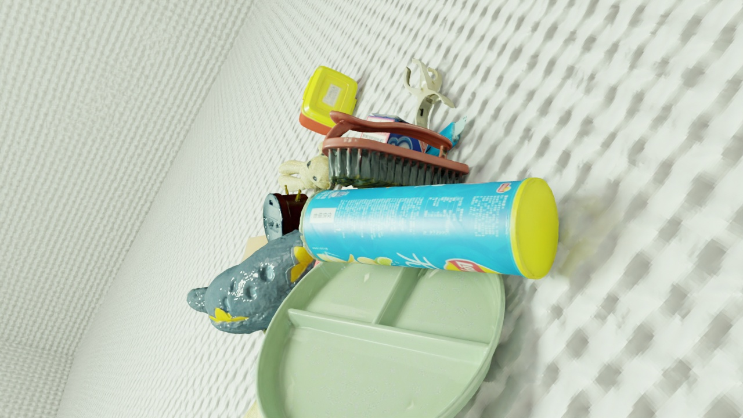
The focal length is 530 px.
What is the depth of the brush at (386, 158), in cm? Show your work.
Opposite edges: (325, 154), (466, 164)
Physical size parallel to the image plane ≈ 13.4 cm
Size in the image = √((466 - 325)² + (164 - 154)²) = 141 px
Distance from the camera = focal length · physical size / size in the image = 530 · 13.4 / 141 = 50.4 cm
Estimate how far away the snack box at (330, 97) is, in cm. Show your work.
Opposite edges: (340, 72), (316, 132)
Physical size parallel to the image plane ≈ 10.4 cm
Size in the image = √((340 - 316)² + (132 - 72)²) = 65 px
Distance from the camera = focal length · physical size / size in the image = 530 · 10.4 / 65 = 84.8 cm
